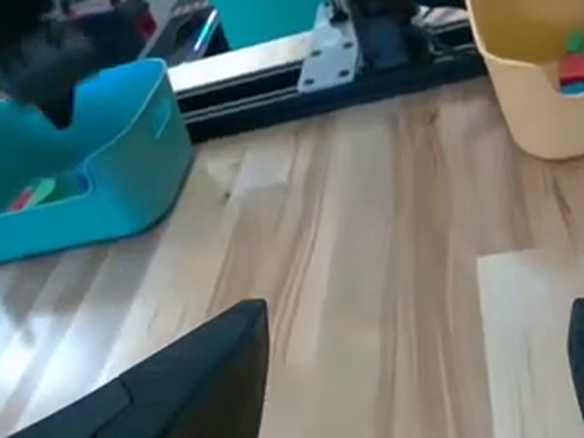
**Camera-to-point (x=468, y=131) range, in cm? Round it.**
44

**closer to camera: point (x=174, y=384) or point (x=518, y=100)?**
point (x=174, y=384)

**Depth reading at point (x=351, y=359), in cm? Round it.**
32

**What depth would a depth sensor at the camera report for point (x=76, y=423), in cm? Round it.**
7

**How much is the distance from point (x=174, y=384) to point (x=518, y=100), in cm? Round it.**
33

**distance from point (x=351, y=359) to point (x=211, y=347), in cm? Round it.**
25

